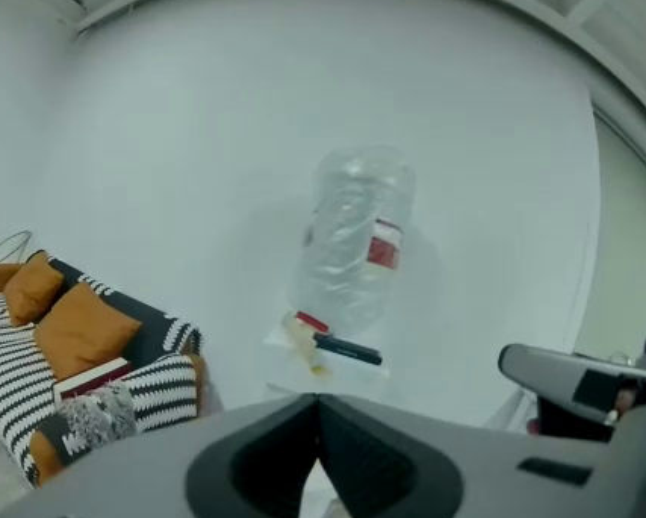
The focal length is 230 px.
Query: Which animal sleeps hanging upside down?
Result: Most bats sleep hanging upside down.
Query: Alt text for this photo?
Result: Gripper facing clear plastic and markers
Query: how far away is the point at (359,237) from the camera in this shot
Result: 0.505 m
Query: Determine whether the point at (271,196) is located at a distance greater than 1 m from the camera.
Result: No
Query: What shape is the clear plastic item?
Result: It is long and roughly cylindrical, with rounded ends.
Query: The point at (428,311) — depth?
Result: 0.759 m
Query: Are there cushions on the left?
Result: Yes, there are cushions on the left side.
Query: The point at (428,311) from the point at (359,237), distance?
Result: 0.457 m
